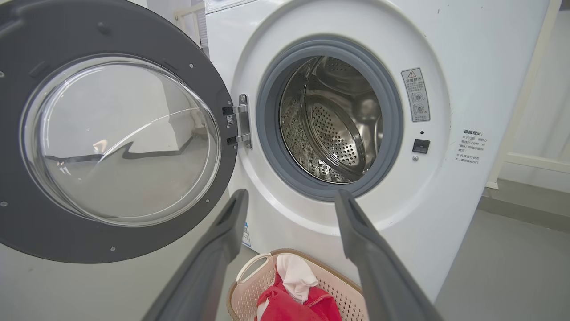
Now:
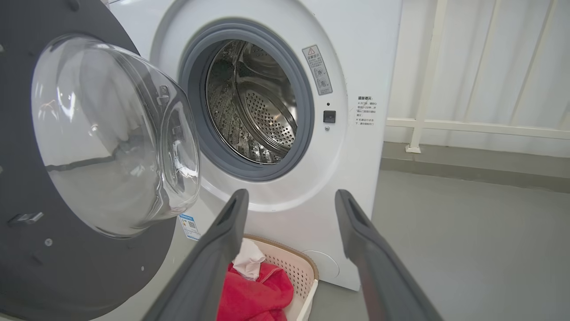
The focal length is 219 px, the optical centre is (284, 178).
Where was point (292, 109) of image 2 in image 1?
[360, 126]
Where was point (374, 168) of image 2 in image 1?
[468, 212]
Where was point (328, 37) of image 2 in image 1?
[439, 62]
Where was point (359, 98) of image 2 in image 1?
[465, 131]
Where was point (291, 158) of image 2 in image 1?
[367, 183]
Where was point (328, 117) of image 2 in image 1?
[419, 147]
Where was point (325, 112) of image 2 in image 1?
[416, 141]
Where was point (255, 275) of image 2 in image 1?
[304, 298]
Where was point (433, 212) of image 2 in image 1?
[509, 263]
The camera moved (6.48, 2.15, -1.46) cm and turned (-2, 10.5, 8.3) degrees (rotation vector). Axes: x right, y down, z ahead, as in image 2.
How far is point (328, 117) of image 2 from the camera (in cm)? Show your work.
Same point in image 1: (419, 147)
Lens distortion: small
Corrected for the turn = (419, 147) rotated by (2, -10.5, -8.3) degrees = (364, 127)
Shift in x = 364 - 328 = 36 px
Pixels from centre = 364 - 284 = 80 px
Depth = (focal length * move right - pixels from centre * move ahead) / shift = (219 * 6.48 - 80 * (-1.46)) / 36 = (1419.12 - (-116.8)) / 36 = 1535.92 / 36 = 42.7 cm
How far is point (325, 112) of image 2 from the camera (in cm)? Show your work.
Same point in image 1: (416, 141)
Lens distortion: small
Corrected for the turn = (416, 141) rotated by (2, -10.5, -8.3) degrees = (361, 122)
Shift in x = 361 - 325 = 36 px
Pixels from centre = 361 - 284 = 77 px
Depth = (focal length * move right - pixels from centre * move ahead) / shift = (219 * 6.48 - 77 * (-1.46)) / 36 = (1419.12 - (-112.42)) / 36 = 1531.54 / 36 = 42.5 cm
